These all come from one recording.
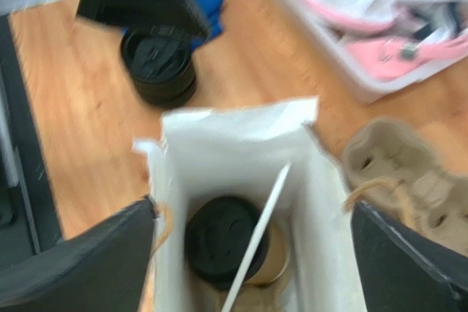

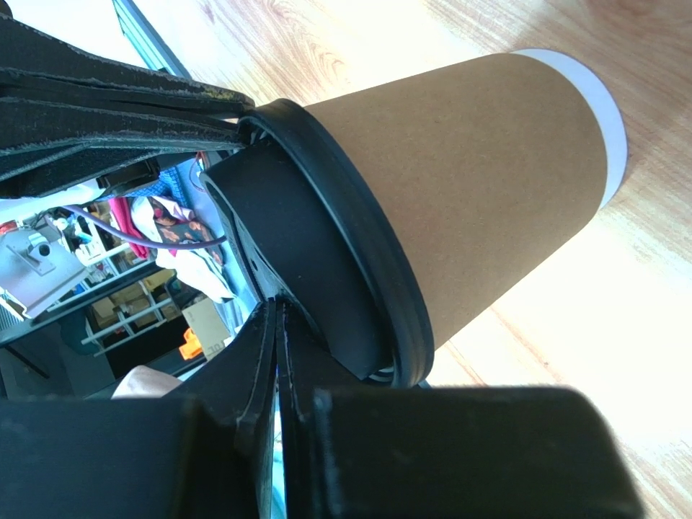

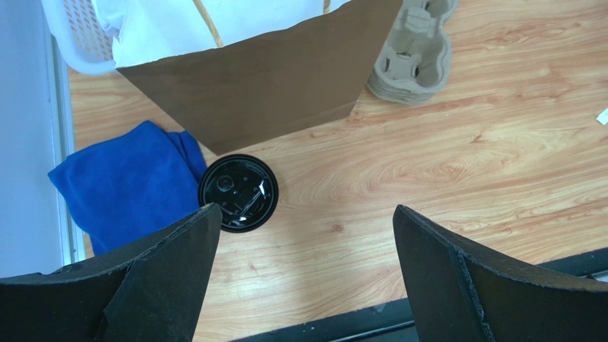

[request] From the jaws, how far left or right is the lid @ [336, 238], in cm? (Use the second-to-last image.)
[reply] right: 1.3 centimetres
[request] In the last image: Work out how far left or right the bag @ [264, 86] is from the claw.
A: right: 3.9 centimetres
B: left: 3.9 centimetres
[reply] B
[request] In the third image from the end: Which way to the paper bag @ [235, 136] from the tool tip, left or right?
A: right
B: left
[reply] B
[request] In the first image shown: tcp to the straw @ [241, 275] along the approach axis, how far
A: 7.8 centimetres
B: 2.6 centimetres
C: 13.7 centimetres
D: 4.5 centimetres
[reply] A
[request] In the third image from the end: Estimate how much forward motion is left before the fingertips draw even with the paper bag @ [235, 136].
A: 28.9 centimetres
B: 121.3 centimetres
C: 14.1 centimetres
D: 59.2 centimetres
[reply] C
